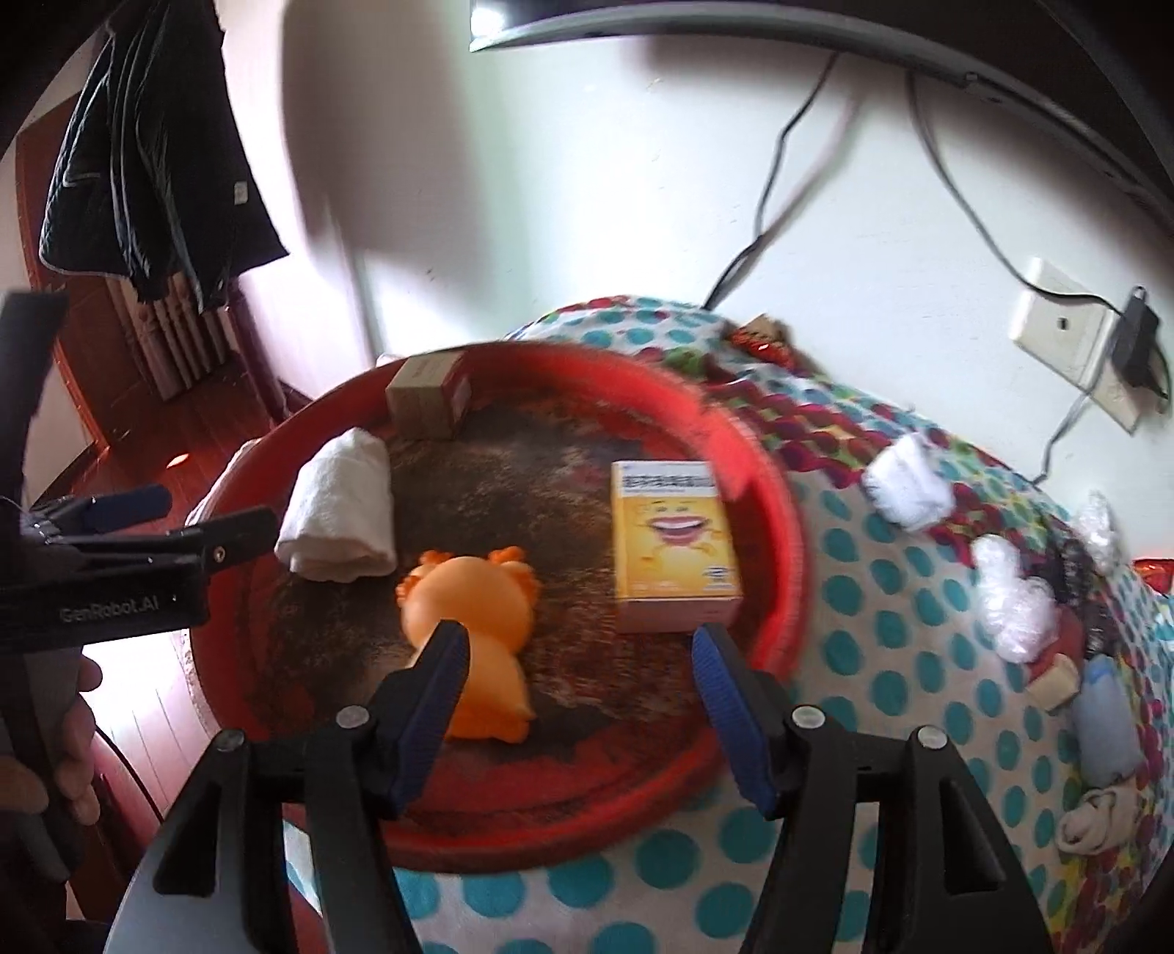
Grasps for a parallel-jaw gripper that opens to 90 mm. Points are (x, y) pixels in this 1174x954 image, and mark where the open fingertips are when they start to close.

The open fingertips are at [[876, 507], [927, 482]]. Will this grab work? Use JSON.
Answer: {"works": true}

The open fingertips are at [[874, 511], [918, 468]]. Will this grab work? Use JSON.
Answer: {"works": true}

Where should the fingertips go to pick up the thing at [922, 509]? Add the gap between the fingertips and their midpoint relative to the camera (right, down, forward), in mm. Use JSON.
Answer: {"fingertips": [[867, 449], [947, 547]], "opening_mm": 89, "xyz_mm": [206, -8, 229]}

